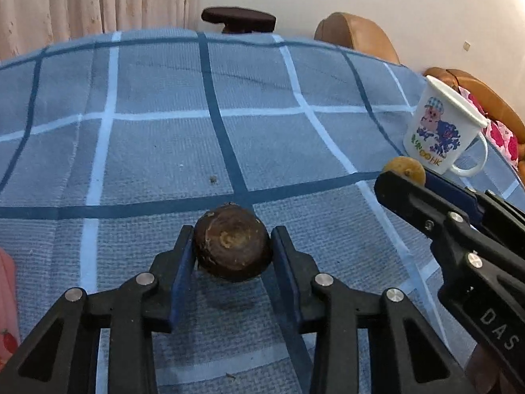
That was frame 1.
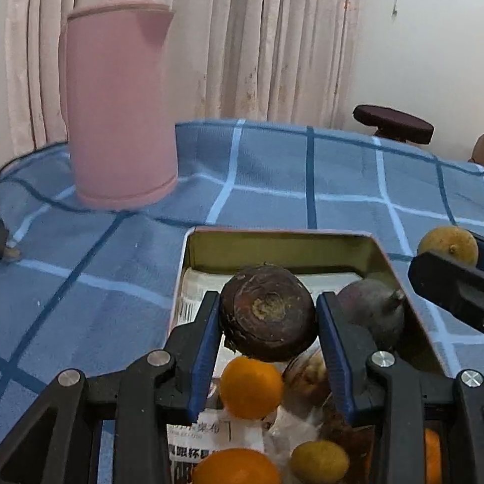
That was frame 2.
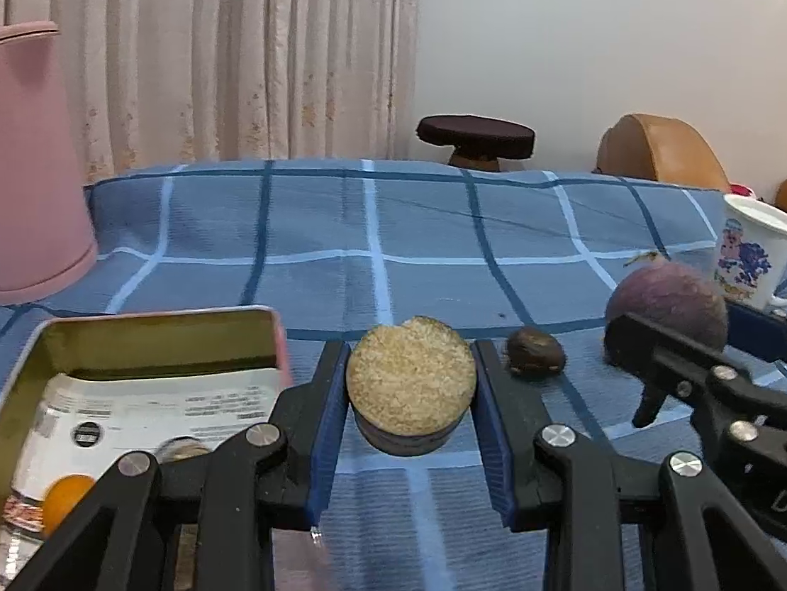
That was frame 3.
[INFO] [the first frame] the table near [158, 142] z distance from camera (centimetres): 20
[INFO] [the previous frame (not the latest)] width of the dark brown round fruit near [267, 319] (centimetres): 3
